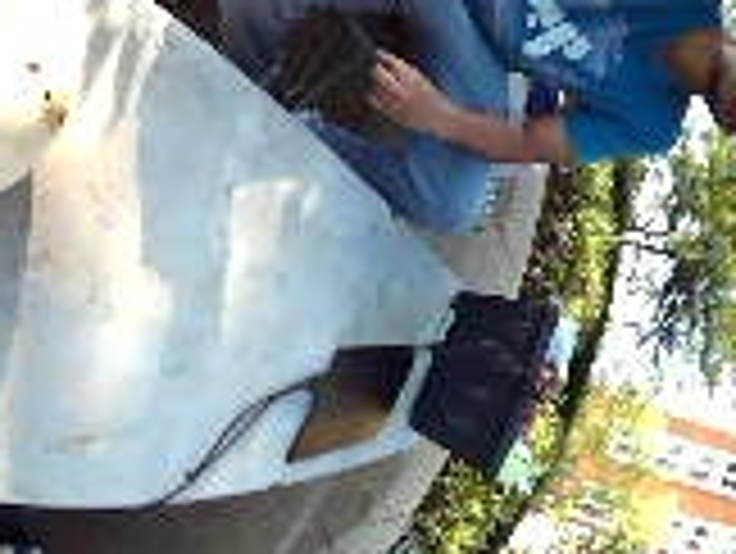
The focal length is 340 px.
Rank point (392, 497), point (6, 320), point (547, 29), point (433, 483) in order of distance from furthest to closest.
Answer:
point (433, 483) → point (392, 497) → point (547, 29) → point (6, 320)

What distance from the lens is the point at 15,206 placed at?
0.588 ft

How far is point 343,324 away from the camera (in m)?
0.61

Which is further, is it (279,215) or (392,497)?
(392,497)

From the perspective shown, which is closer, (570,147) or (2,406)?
(2,406)

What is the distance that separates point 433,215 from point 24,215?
27.53 inches

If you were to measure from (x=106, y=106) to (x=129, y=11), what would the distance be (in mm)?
102

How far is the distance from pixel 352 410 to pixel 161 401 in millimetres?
434

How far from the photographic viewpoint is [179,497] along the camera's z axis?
431mm

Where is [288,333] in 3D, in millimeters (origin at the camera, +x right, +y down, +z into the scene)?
(-115, 86, 502)

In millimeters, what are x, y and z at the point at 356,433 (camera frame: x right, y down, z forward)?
(-13, 357, 769)

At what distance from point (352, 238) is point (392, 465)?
103.38 inches

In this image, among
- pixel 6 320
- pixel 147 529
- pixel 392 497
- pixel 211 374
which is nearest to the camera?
pixel 6 320

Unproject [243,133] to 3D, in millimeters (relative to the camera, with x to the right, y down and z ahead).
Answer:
(-139, -165, 354)

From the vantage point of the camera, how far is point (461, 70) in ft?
1.88

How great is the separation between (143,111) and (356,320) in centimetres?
49.6

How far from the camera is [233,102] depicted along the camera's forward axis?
33.4 cm

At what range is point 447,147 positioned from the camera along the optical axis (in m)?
0.67

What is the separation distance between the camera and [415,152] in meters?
0.70

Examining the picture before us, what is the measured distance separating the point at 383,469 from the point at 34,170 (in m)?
2.87

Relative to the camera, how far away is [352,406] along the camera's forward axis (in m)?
0.71

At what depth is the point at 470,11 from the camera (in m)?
0.51

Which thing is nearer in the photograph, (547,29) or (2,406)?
(2,406)
